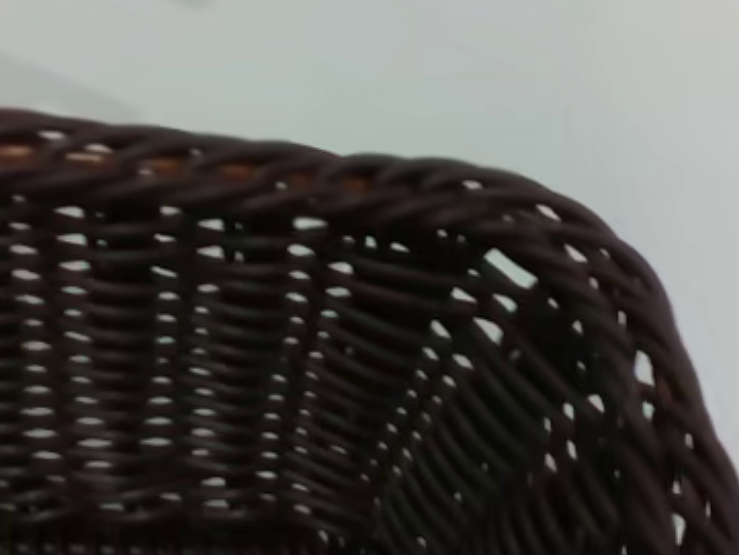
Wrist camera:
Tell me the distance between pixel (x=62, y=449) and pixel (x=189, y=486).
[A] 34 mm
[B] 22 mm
[A]
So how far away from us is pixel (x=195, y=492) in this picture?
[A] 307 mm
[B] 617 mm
[A]
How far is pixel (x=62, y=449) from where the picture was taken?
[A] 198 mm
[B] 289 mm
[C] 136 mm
[B]
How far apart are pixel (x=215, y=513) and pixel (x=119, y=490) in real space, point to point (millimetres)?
26 mm
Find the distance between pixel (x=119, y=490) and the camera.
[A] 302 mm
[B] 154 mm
[A]
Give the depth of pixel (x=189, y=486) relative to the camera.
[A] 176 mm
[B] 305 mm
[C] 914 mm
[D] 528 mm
[B]
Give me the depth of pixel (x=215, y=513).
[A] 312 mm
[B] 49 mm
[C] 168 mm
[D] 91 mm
[A]
